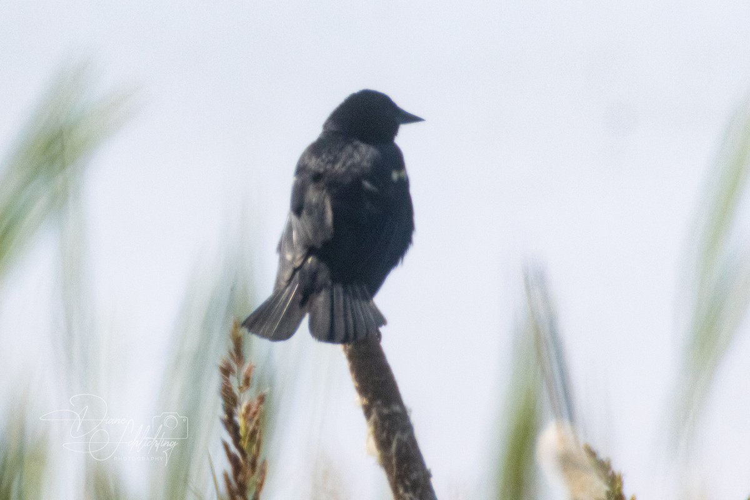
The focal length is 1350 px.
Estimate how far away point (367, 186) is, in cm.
88.4
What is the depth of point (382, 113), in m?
1.048
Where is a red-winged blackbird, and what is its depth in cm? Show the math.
Pixel: (341, 225)
Edges: (312, 333), (379, 92)
Size in pixels = sqrt((379 - 312)**2 + (333 - 92)**2) = 250 px
Physical size ~ 16.0 cm
Depth = focal length * physical size / size in pixels = 1350 * 16.0 / 250 = 86.4 cm
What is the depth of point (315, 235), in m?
0.842
